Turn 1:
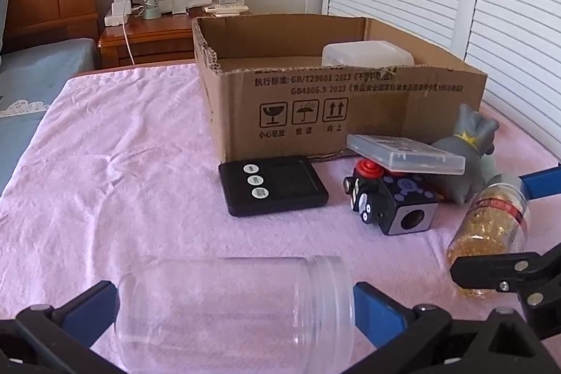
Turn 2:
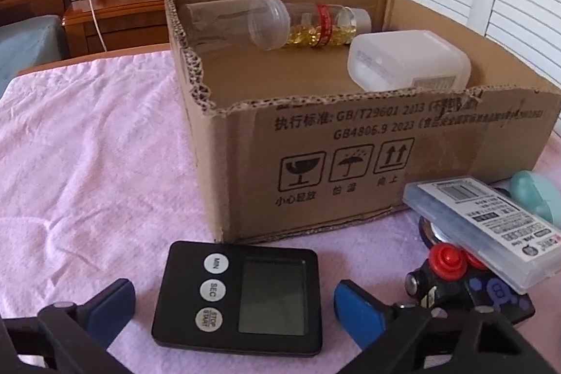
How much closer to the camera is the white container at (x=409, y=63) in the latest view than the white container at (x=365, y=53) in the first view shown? 11.3 centimeters.
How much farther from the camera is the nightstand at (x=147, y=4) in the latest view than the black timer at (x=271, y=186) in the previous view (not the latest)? 49.2 centimeters.
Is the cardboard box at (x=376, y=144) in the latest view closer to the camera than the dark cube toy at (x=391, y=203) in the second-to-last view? Yes.
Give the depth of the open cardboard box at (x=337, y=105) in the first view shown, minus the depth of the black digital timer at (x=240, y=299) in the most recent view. 10.6 centimeters.
